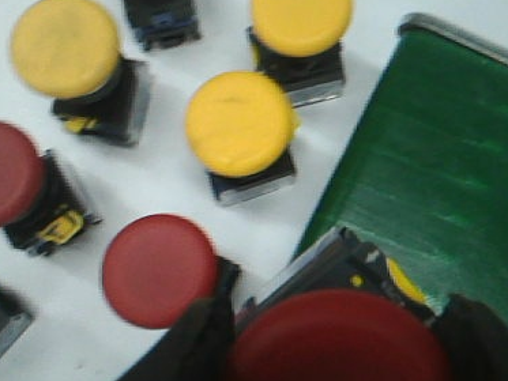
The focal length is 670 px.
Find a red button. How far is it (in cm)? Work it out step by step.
Location: (161, 261)
Edges: (111, 305), (203, 233)
Span in the image = √((203 - 111)² + (305 - 233)²) = 117 px
Actual span ≈ 3.8 cm
Distance = focal length × actual span / span in the image = 670 × 3.8 / 117 = 21.8 cm
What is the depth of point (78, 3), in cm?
24.2
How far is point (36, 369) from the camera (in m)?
0.290
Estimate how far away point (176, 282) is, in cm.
22.5
